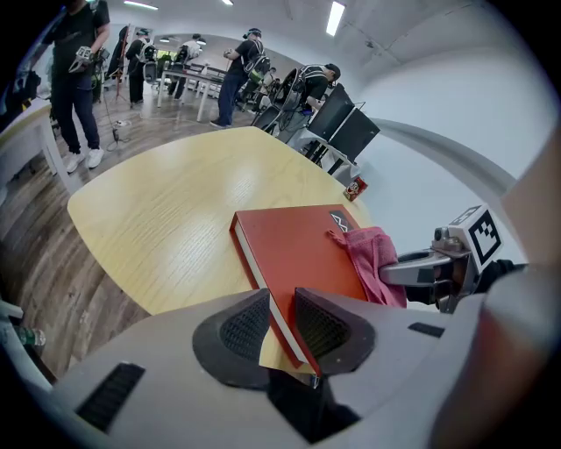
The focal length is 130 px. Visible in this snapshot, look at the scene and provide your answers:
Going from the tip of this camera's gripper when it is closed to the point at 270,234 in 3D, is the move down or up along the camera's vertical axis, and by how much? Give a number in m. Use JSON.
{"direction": "up", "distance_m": 0.042}

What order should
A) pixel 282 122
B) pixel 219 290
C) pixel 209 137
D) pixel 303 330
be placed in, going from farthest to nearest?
pixel 282 122 → pixel 209 137 → pixel 219 290 → pixel 303 330

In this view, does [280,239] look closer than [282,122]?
Yes

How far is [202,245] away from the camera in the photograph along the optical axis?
12.9 centimetres

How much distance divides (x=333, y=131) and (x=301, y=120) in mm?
378

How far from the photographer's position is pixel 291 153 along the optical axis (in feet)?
1.504

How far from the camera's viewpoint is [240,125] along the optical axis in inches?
98.29

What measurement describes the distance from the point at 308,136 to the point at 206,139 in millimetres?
1350

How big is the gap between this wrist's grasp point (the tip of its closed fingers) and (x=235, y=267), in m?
0.062

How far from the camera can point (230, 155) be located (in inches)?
10.22

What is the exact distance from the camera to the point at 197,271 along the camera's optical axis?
112 millimetres

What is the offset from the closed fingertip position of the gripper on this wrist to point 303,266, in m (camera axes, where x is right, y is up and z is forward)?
(0.015, 0.009, 0.025)

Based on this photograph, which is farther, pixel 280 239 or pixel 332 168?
pixel 332 168

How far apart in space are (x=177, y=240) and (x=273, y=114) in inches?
65.41

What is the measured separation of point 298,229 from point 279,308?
3.74 inches

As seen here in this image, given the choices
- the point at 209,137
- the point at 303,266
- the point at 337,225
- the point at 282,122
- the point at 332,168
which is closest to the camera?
the point at 303,266

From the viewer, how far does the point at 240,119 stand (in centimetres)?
278.4

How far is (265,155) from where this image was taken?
1.107 feet

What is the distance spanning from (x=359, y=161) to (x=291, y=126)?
115.5 centimetres

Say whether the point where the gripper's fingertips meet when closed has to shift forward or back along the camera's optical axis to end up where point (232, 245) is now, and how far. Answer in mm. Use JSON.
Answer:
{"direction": "forward", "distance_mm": 37}

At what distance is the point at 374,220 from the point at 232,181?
51.16 inches

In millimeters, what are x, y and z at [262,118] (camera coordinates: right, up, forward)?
(-224, 1231, 1307)

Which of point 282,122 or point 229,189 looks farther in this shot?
point 282,122

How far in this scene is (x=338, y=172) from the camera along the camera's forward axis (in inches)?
85.32

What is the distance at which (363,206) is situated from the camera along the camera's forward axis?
53.1 cm

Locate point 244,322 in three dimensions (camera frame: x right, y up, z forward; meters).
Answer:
(-0.023, -0.060, 0.068)

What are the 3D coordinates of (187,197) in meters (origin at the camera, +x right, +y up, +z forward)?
(-0.124, 0.034, 0.151)
